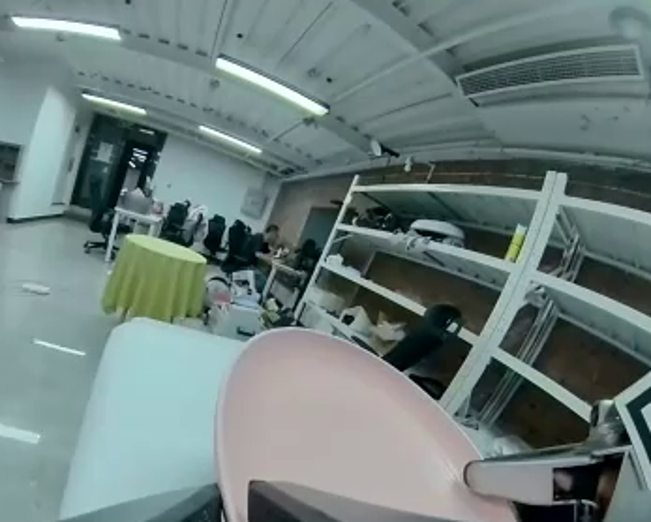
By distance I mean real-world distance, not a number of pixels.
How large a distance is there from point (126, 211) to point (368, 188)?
2.892 m

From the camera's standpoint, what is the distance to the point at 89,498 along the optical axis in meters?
0.114

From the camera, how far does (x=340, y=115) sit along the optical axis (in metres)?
3.863

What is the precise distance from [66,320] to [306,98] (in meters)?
3.033

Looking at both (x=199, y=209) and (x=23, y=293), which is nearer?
(x=23, y=293)

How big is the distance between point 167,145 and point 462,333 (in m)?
6.091

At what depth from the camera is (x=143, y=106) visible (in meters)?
4.350

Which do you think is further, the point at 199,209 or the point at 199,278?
the point at 199,209

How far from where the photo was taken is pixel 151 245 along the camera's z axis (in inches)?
65.18

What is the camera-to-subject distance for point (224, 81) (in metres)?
3.677

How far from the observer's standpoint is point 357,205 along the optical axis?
11.132ft

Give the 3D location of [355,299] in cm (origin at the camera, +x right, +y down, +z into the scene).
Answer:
(36.2, 44.4, 343.8)

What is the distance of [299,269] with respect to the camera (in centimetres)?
455.4

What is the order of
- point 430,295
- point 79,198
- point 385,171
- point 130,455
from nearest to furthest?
point 130,455 < point 430,295 < point 385,171 < point 79,198

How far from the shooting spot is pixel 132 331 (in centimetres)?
39.5

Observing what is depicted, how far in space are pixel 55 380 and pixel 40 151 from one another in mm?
4812

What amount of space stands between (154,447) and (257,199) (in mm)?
6258

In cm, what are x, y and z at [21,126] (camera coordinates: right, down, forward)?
(-435.4, -253.8, 279.9)

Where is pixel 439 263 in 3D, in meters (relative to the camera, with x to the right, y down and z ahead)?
(1.014, 0.000, 2.614)

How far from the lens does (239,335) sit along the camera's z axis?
2226 millimetres

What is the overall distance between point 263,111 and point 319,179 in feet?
5.480

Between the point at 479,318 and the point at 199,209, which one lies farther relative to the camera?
the point at 199,209

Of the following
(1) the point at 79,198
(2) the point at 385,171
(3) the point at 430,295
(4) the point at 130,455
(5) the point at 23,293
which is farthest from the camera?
(1) the point at 79,198
